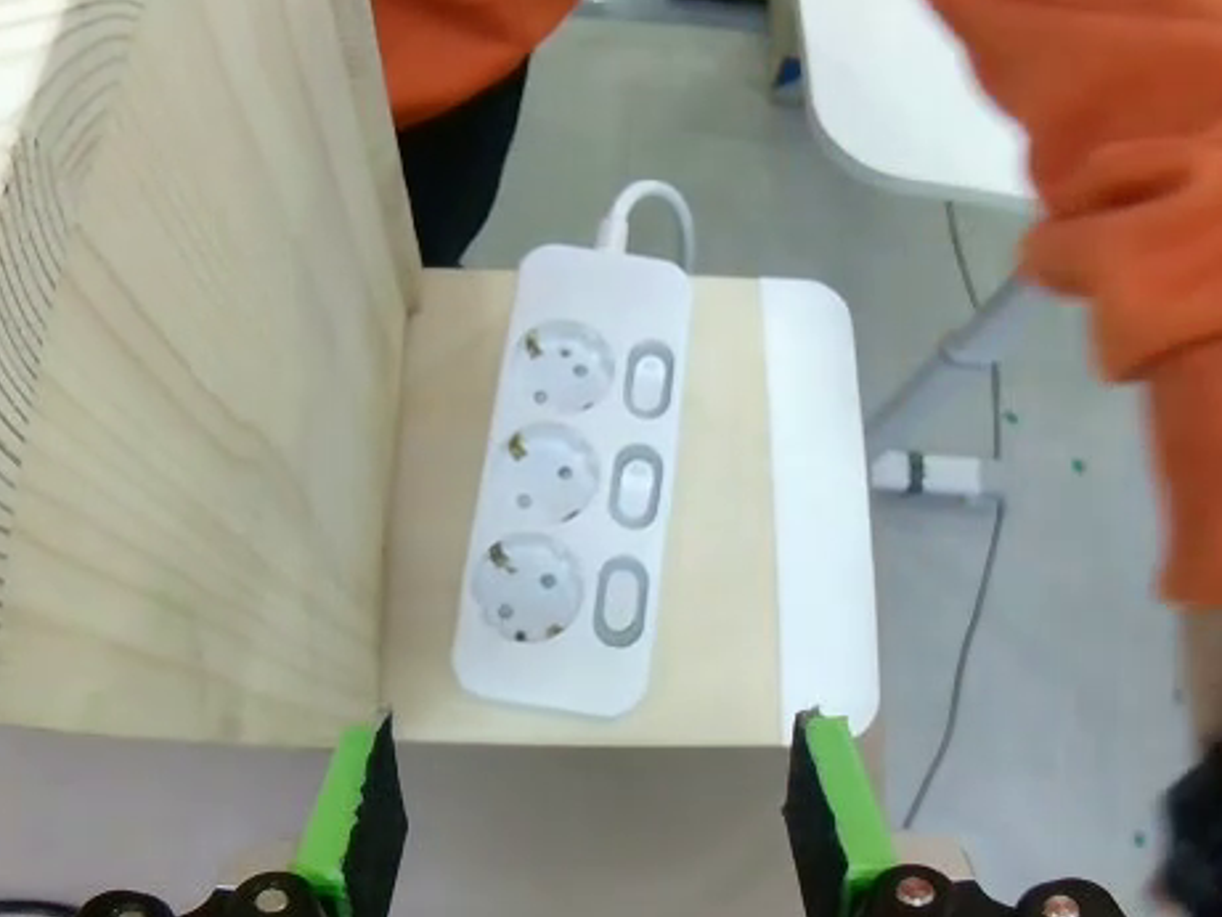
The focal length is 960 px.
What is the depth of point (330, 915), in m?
0.10
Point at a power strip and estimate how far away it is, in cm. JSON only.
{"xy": [568, 518], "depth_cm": 34.0}
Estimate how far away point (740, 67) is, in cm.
166.6
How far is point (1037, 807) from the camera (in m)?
1.27
